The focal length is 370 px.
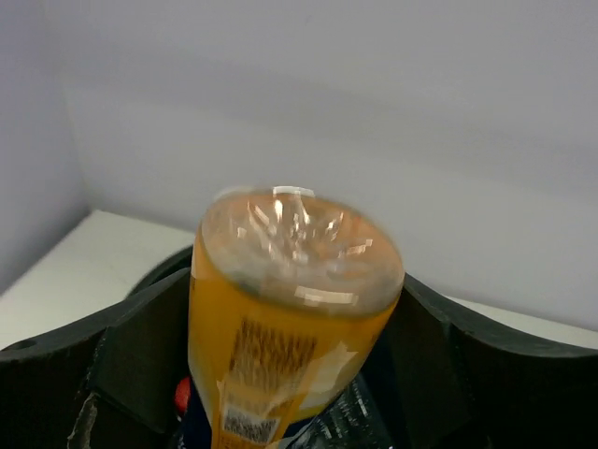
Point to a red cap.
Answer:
(182, 395)

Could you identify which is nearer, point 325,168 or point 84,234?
point 325,168

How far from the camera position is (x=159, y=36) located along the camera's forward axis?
0.461 meters

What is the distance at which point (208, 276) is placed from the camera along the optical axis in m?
0.100

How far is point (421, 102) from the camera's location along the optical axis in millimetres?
449

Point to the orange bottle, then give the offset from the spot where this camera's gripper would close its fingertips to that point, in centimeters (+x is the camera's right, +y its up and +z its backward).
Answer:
(281,318), offset (0.0, -0.4, 5.6)

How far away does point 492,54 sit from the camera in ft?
1.327

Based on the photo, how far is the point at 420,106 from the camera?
0.452m

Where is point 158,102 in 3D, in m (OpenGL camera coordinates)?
(-0.200, 0.175, -0.515)

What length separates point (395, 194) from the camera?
20.76 inches

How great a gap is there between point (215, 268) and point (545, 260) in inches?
23.05

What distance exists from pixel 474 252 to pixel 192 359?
0.529m

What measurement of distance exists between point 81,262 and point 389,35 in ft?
1.665

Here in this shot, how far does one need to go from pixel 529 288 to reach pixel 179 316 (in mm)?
602

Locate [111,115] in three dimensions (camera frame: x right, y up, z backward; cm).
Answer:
(-27.9, 16.5, -54.1)

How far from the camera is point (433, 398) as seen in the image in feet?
0.306

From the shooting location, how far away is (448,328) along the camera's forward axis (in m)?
0.084

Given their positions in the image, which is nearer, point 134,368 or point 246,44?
point 134,368
